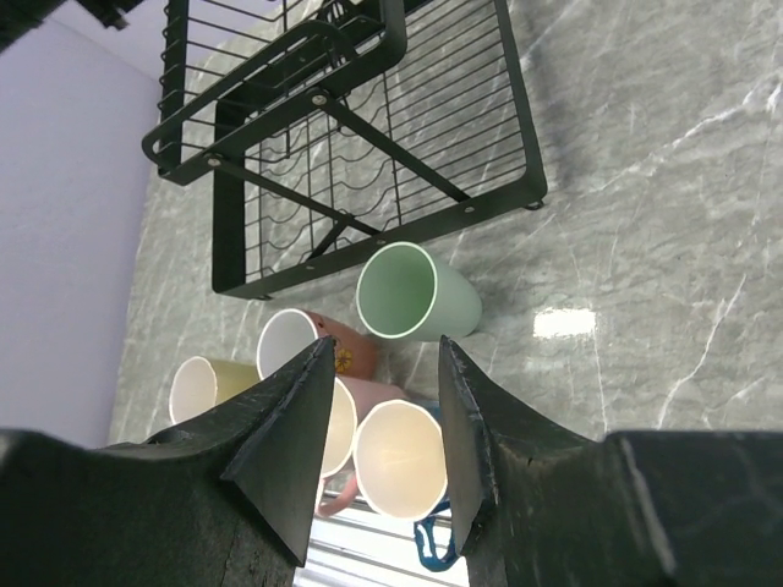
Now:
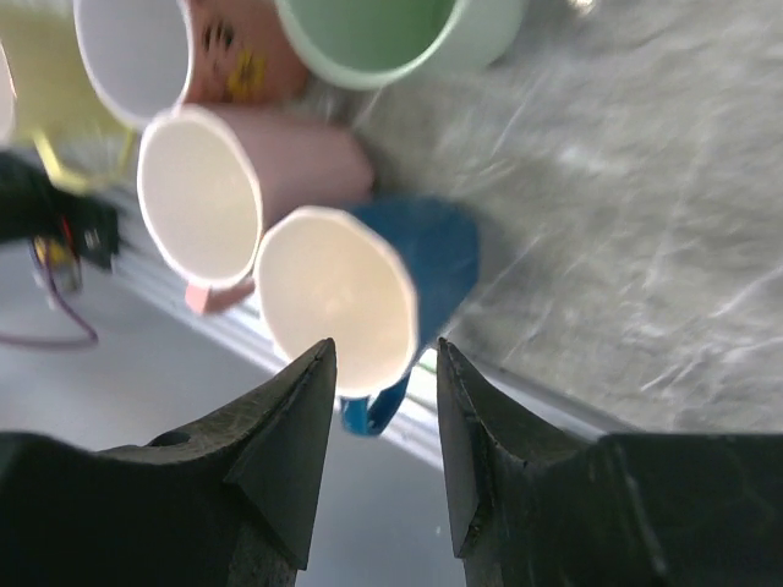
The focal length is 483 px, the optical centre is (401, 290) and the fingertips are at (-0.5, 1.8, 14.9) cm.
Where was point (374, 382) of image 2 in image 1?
[431, 505]
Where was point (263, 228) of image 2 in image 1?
[357, 424]
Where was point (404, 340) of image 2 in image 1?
[442, 467]
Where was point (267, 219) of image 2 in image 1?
[359, 420]
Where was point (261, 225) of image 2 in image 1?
[356, 425]
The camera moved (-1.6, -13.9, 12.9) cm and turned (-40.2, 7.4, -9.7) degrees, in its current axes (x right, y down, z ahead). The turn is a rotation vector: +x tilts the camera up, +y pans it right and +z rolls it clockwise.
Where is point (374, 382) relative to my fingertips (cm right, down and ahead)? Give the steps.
Same point in image 1: (431, 505)
Lens distortion: small
Corrected for the turn = (431, 505) rotated by (40.2, -7.4, 9.7) degrees = (360, 147)
Shift in y = 147 - 382 = -235 px
Pixels from centre = 147 - 290 = -143 px
Depth = (focal length * move down - pixels from centre * move ahead) / shift = (483 * (-13.9) - (-143) * 12.9) / (-235) = (-6713.7 - (-1844.7)) / (-235) = -4869 / (-235) = 20.7 cm
Right of the camera = (x - centre x) * depth / focal length = (374 - 401) * 20.7 / 483 = -1.2 cm
Down from the camera = (y - centre y) * depth / focal length = (382 - 290) * 20.7 / 483 = 3.9 cm
From the fingertips = (right, down, depth) - fingertips = (-1.2, 3.9, 20.7) - (-0.5, 1.8, 14.9) = (-0.7, 2.1, 5.8) cm
Between the fingers? no
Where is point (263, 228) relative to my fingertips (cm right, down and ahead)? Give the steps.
Same point in image 1: (357, 424)
Lens distortion: small
Corrected for the turn = (357, 424) rotated by (40.2, -7.4, 9.7) degrees = (293, 51)
Shift in y = 51 - 228 = -177 px
Pixels from centre = 51 - 290 = -239 px
Depth = (focal length * move down - pixels from centre * move ahead) / shift = (483 * (-13.9) - (-239) * 12.9) / (-177) = (-6713.7 - (-3083.1)) / (-177) = -3630.6 / (-177) = 20.5 cm
Right of the camera = (x - centre x) * depth / focal length = (263 - 401) * 20.5 / 483 = -5.9 cm
Down from the camera = (y - centre y) * depth / focal length = (228 - 290) * 20.5 / 483 = -2.6 cm
From the fingertips = (right, down, depth) - fingertips = (-5.9, -2.6, 20.5) - (-0.5, 1.8, 14.9) = (-5.4, -4.4, 5.6) cm
Between the fingers? no
